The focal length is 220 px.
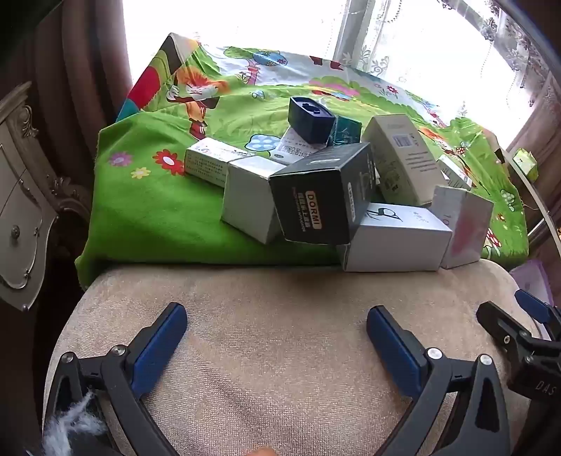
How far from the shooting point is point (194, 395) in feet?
0.215

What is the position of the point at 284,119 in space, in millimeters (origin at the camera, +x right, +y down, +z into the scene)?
(12, -181, 281)

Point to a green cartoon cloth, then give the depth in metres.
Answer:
[158, 210], 0.132 metres

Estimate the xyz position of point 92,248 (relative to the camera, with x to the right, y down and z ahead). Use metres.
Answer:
(-0.142, 0.004, 0.122)

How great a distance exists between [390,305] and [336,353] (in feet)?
0.155

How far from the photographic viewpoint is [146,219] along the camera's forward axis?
126mm

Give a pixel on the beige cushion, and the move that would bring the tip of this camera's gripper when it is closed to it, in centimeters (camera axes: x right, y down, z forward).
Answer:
(281, 298), offset (0.3, -0.4, -1.4)

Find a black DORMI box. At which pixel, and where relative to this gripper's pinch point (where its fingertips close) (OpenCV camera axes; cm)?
(319,200), offset (2.0, -5.4, -3.4)

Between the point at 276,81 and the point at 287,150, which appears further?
the point at 276,81

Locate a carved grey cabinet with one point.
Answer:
(21, 196)

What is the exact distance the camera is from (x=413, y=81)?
18.68 inches

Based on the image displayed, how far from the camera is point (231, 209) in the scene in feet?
0.464

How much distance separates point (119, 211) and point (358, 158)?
16.0 centimetres

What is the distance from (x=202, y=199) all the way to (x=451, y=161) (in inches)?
13.83

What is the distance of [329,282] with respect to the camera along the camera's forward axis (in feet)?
0.421

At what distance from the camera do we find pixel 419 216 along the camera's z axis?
134 millimetres

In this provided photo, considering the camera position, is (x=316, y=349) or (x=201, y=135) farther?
(x=201, y=135)

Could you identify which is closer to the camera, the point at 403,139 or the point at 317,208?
the point at 317,208

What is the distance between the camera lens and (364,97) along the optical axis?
0.451 m

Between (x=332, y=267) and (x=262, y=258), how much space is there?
0.158 ft

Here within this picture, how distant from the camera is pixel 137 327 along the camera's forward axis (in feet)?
0.299
